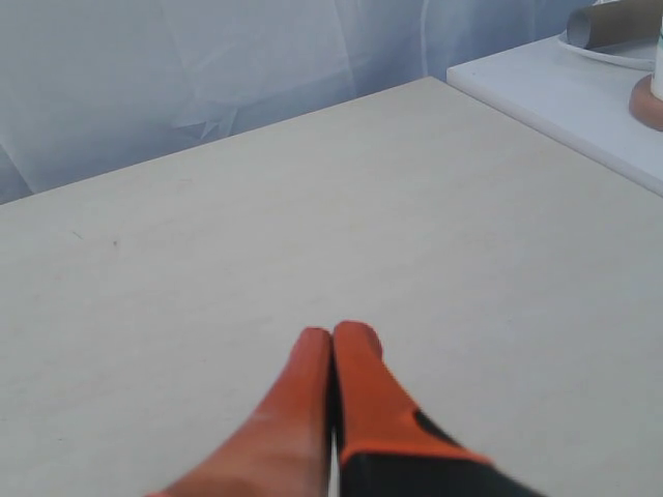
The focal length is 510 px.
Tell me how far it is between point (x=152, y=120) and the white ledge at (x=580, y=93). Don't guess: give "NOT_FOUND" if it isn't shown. 20.4 inches
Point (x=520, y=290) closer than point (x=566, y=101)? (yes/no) Yes
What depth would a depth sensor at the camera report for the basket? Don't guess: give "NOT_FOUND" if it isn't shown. NOT_FOUND
